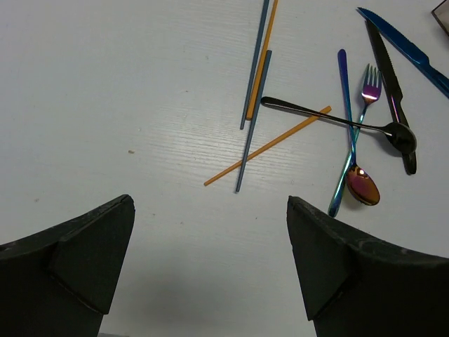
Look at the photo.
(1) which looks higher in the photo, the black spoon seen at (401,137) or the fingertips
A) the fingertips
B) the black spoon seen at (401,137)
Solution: B)
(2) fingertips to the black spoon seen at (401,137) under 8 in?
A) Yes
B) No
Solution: B)
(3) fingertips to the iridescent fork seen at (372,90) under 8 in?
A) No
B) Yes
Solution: A)
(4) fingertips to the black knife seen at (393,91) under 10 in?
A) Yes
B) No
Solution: B)
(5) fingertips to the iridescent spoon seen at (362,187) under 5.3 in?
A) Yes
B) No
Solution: B)
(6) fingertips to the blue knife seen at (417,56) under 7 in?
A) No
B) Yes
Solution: A)
